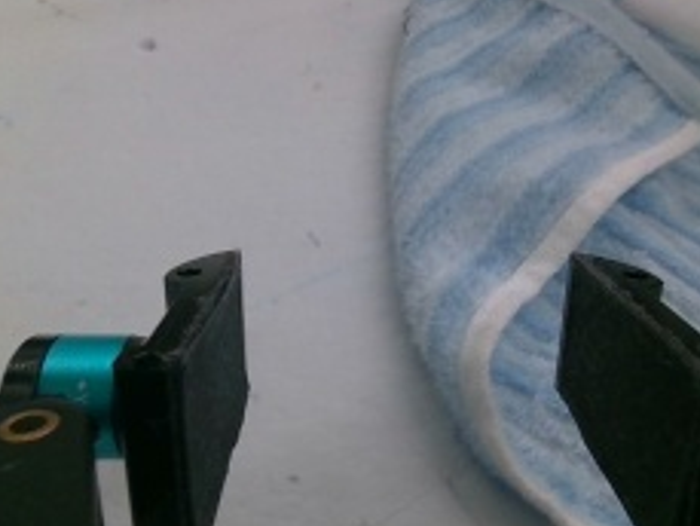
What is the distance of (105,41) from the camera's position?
22.4 centimetres

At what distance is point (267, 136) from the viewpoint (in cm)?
20.3

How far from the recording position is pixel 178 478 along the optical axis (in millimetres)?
73

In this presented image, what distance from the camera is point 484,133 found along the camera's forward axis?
194 millimetres

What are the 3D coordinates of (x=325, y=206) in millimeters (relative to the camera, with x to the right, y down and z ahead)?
(-7, -16, 187)

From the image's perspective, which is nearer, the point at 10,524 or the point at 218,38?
the point at 10,524

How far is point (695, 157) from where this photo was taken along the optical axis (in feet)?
0.74

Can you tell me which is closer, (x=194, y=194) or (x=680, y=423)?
(x=680, y=423)

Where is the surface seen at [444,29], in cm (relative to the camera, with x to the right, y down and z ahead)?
(3.2, -7.9, 22.6)

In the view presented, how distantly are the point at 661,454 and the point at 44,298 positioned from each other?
129 mm

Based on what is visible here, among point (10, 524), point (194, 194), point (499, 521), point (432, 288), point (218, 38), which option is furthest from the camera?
point (218, 38)

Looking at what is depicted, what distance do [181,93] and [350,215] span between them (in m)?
0.07

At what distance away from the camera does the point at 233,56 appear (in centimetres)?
23.0

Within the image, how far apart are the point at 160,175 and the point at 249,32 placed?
0.281 feet

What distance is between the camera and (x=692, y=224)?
0.656ft

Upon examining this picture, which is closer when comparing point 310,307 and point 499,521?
point 499,521

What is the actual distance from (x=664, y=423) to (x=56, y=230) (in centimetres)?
14.2

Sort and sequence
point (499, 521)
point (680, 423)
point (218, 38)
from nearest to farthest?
point (680, 423) < point (499, 521) < point (218, 38)

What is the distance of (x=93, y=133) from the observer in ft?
0.63

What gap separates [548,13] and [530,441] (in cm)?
14.7

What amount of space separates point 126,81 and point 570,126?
13.8 cm

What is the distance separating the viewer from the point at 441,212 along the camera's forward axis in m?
0.18

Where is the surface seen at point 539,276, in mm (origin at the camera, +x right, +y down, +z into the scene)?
(46, 3, 162)
